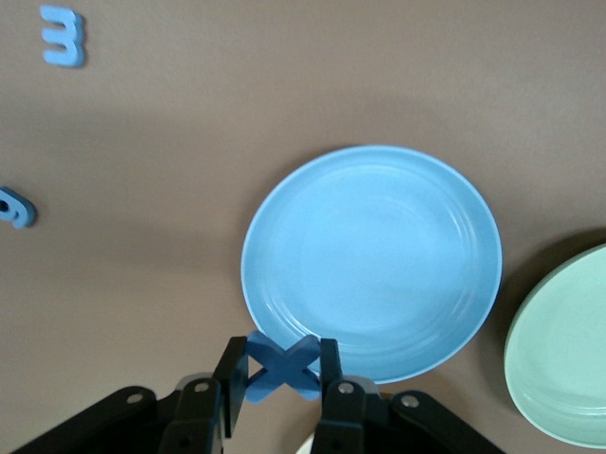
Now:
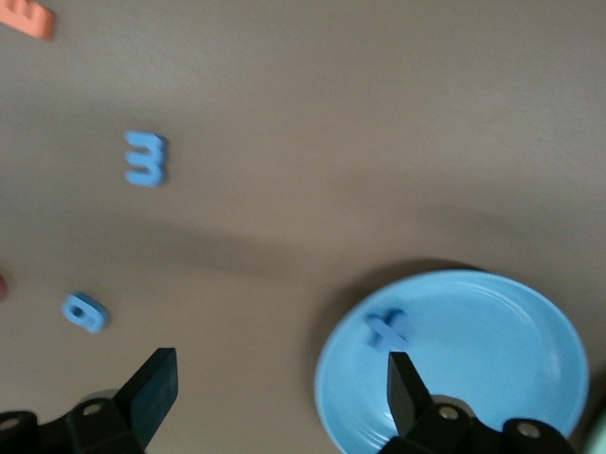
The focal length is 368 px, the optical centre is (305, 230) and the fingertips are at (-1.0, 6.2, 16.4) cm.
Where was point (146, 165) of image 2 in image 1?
[63, 43]
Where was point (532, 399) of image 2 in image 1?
[453, 279]
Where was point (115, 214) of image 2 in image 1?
[37, 99]
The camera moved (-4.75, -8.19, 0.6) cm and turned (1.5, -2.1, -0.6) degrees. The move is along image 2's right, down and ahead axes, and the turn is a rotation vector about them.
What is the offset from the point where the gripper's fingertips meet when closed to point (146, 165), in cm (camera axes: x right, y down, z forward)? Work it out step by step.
Match in image 1: (63, 43)
Lens distortion: small
Without the rotation = (63, 43) rotated by (-1.5, 2.1, 0.6) degrees = (87, 57)
Shift in y = 57 − 165 = -108 px
Pixels from centre = 57 − 230 = -173 px
Depth = (focal length × move down − pixels from centre × move ahead) ÷ shift = (368 × (-8.19) − (-173) × 0.6) ÷ (-108) = (-3013.92 − (-103.8)) ÷ (-108) = -2910.12 ÷ (-108) = 26.9 cm
Right of the camera ≈ -11.8 cm
Down from the camera ≈ -4.9 cm
From the fingertips = (right, down, depth) − fingertips = (-11.8, -4.9, 26.9) − (-1.0, 6.2, 16.4) = (-10.8, -11.1, 10.5) cm
Would the fingertips close on that exact spot? no
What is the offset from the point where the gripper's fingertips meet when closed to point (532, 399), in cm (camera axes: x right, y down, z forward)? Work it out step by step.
Match in image 1: (453, 279)
Lens distortion: small
Without the rotation = (453, 279) rotated by (-1.5, 2.1, 0.6) degrees = (469, 291)
Shift in y = 291 − 399 = -108 px
Pixels from centre = 291 − 230 = 61 px
Depth = (focal length × move down − pixels from centre × move ahead) ÷ shift = (368 × (-8.19) − 61 × 0.6) ÷ (-108) = (-3013.92 − 36.6) ÷ (-108) = -3050.52 ÷ (-108) = 28.2 cm
Right of the camera ≈ 17.6 cm
Down from the camera ≈ 13.1 cm
From the fingertips = (right, down, depth) − fingertips = (17.6, 13.1, 28.2) − (-1.0, 6.2, 16.4) = (18.6, 6.9, 11.8) cm
Would the fingertips close on that exact spot? no
